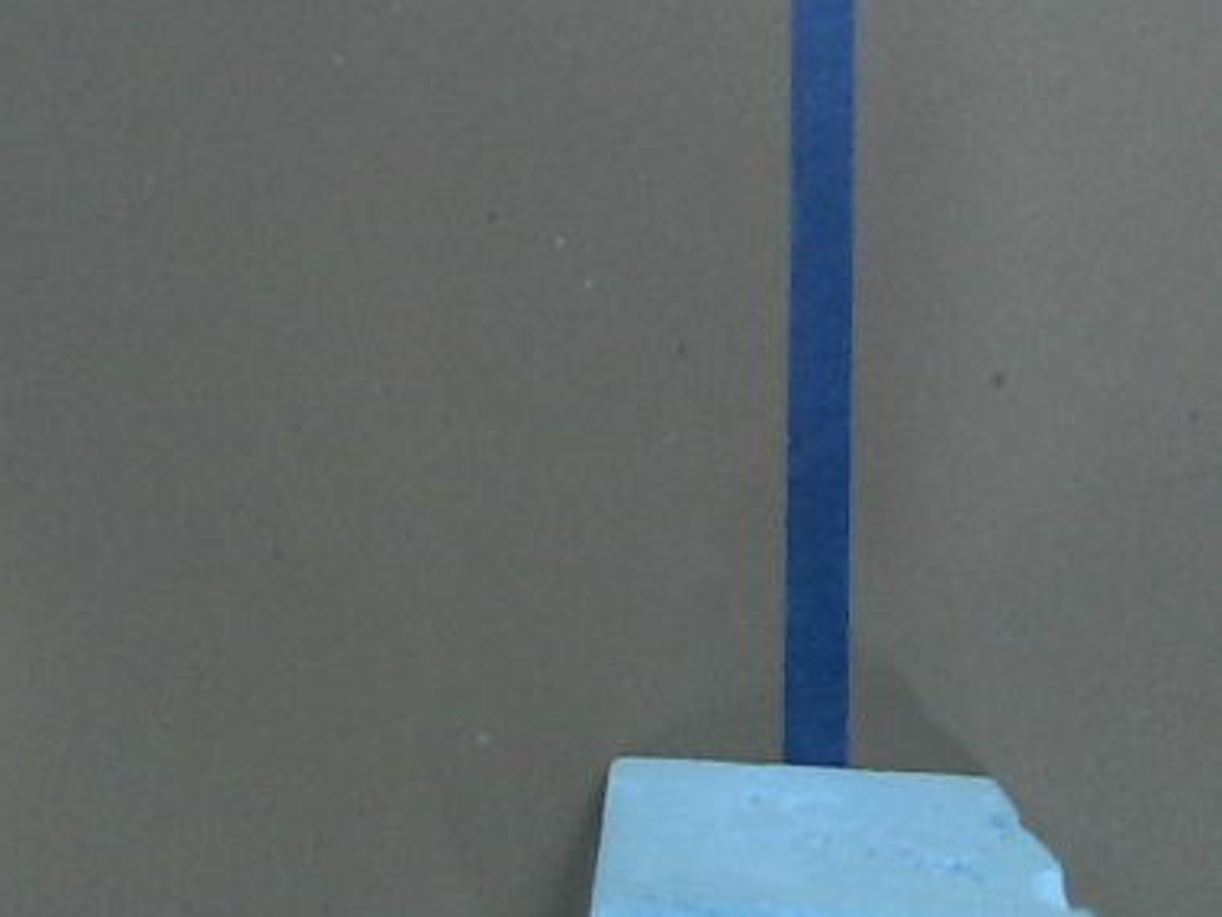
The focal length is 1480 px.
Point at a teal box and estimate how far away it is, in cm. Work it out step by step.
Position in the image: (783, 905)
Edges: (593, 904), (1066, 904)
Size in the image = 1066 − 593 = 473 px
Real size ≈ 5.4 cm
Depth = focal length × real size ÷ size in the image = 1480 × 5.4 ÷ 473 = 16.9 cm
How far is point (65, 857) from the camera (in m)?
0.229
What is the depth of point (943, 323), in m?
0.227
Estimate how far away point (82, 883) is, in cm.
22.8
